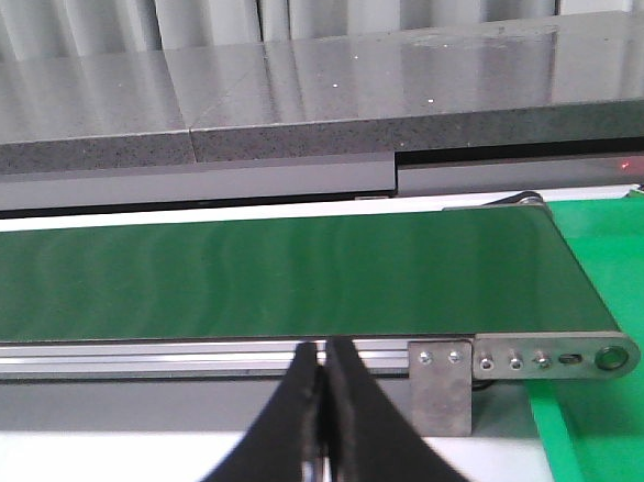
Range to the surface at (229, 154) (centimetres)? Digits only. 60.5
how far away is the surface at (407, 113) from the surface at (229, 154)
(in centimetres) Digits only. 20.2
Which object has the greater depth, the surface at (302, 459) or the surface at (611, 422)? surface at (611, 422)
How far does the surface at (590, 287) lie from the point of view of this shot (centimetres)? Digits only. 31.4
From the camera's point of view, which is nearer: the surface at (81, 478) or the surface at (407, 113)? surface at (81, 478)
